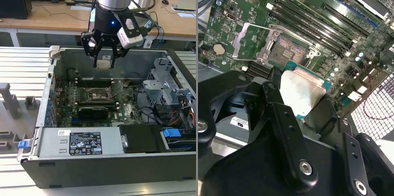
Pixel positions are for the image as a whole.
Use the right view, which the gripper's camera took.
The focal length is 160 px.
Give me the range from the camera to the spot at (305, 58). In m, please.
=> roughly 0.297 m
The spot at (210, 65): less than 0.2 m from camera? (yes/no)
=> no
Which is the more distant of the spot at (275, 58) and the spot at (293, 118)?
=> the spot at (275, 58)
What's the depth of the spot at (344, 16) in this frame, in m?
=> roughly 0.258 m
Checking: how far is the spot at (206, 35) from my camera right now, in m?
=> roughly 0.273 m
